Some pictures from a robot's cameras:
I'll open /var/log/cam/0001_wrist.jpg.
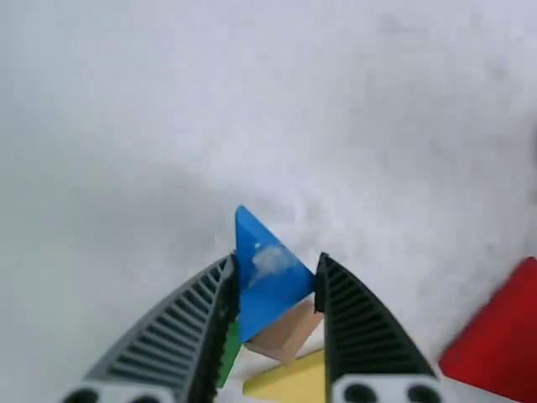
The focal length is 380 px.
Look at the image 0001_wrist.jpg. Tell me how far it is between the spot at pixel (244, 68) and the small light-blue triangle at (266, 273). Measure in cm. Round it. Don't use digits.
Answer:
seven centimetres
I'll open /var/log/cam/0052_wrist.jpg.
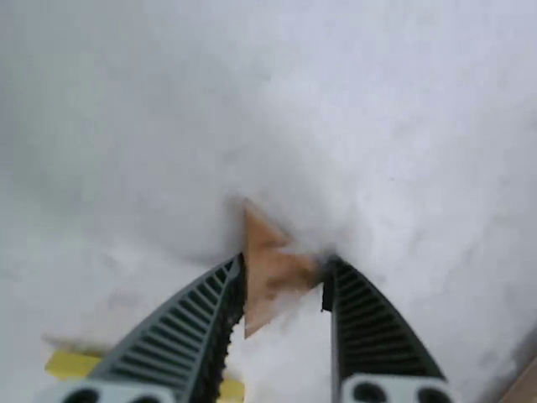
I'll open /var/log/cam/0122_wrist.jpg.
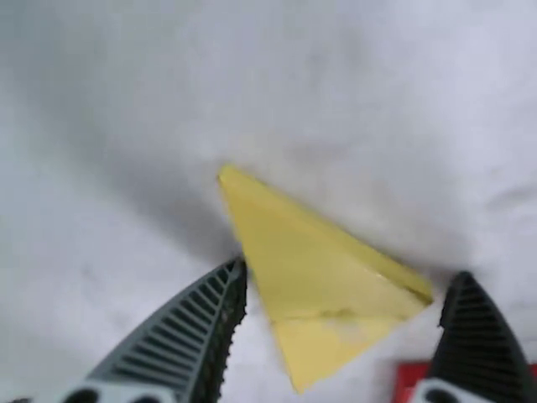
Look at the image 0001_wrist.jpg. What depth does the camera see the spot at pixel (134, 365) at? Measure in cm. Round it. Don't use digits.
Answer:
eight centimetres
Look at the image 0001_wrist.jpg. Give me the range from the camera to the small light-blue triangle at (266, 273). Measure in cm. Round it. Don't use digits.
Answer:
twelve centimetres
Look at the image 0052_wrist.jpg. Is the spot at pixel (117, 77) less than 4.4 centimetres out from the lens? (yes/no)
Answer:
no
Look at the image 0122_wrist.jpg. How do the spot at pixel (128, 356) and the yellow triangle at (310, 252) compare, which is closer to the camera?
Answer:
the spot at pixel (128, 356)
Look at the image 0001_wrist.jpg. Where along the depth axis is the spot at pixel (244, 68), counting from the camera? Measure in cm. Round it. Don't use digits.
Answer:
twelve centimetres
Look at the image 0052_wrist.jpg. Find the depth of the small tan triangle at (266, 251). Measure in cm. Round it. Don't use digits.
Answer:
eleven centimetres
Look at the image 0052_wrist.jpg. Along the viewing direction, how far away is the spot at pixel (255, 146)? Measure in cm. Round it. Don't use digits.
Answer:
ten centimetres
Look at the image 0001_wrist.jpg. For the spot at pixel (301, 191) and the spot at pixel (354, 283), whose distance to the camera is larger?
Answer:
the spot at pixel (301, 191)
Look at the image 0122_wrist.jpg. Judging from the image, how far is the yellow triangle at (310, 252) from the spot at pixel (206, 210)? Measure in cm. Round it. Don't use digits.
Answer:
three centimetres
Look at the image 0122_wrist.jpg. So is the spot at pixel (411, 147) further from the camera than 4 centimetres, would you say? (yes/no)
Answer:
yes
